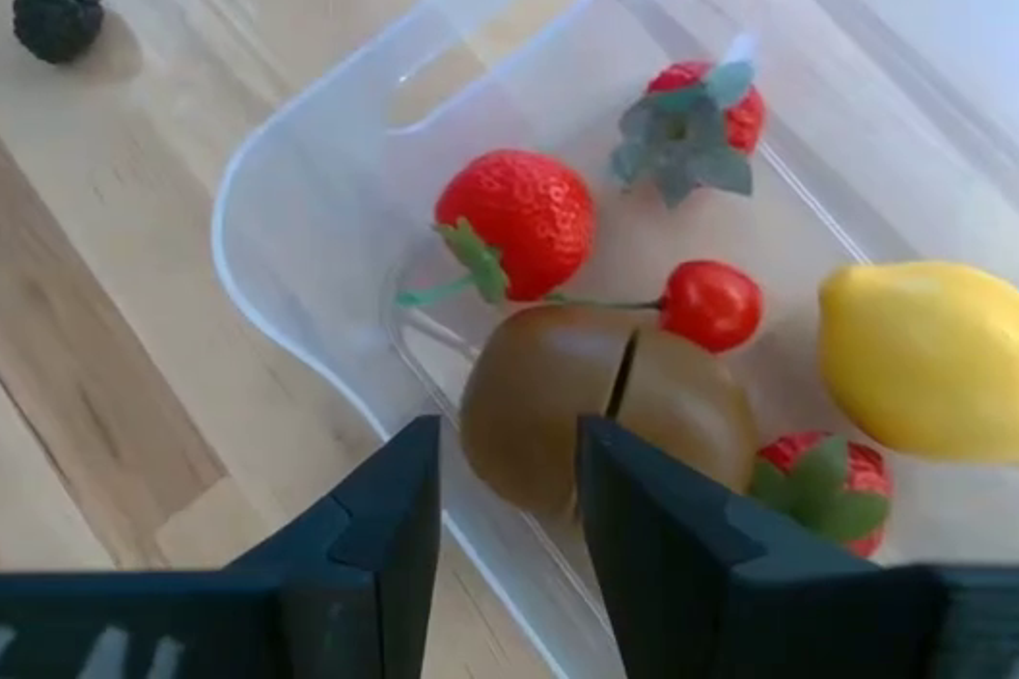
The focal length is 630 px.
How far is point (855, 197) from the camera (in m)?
0.18
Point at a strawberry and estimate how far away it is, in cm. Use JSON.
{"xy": [518, 220], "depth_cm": 14.7}
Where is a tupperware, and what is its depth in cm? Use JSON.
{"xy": [282, 274], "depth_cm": 18.9}
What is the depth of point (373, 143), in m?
0.19
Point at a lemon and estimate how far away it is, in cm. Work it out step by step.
Pixel: (936, 361)
Opposite edges: (940, 261), (940, 460)
Size in the image = 460 − 261 = 199 px
Physical size ≈ 4.5 cm
Distance = focal length × physical size / size in the image = 630 × 4.5 / 199 = 14.2 cm
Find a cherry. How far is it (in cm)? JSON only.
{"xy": [715, 301], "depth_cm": 15.3}
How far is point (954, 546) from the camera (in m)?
0.17
